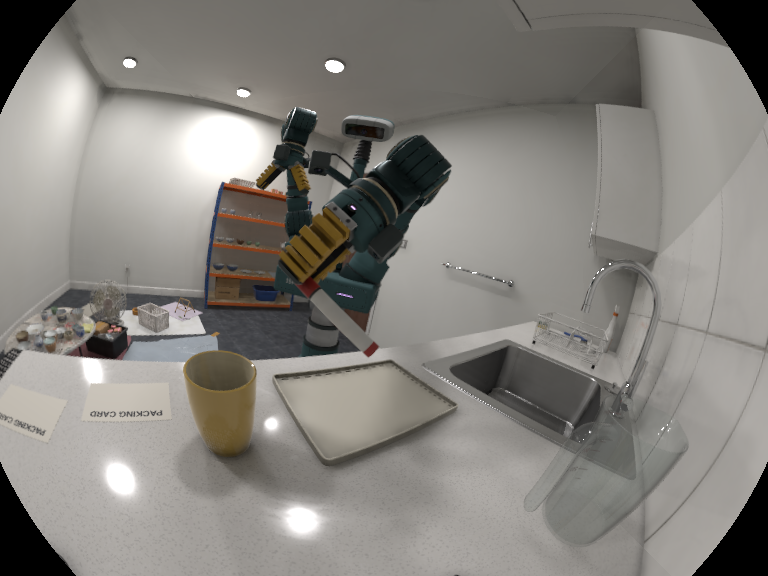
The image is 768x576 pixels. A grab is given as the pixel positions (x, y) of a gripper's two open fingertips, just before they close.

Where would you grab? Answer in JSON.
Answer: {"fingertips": [[411, 417], [439, 434]]}

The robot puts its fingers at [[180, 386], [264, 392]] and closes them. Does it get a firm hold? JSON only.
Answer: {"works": true}

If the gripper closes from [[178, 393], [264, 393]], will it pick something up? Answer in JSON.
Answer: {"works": true}

